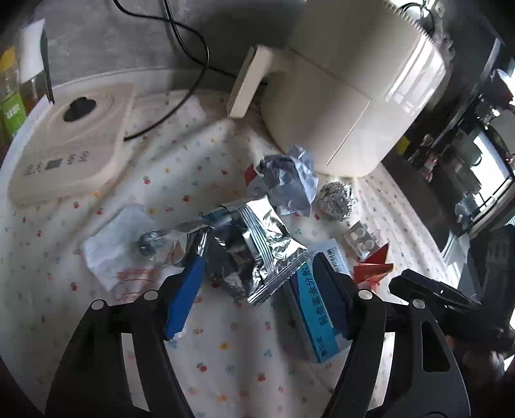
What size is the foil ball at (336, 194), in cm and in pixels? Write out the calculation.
Actual size ≈ 4.3 cm
Endpoints: (335, 218), (338, 181)
Size in pixels = √((338 - 335)² + (218 - 181)²) = 37 px
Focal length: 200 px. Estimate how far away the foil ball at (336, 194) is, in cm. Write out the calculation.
Depth = focal length · actual size / size in pixels = 200 · 4.3 / 37 = 23.2 cm
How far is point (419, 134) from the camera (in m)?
0.470
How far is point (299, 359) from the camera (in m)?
0.130
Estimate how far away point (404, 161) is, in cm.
50.0
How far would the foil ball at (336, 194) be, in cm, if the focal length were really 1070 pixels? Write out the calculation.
Depth = focal length · actual size / size in pixels = 1070 · 4.3 / 37 = 124.4 cm
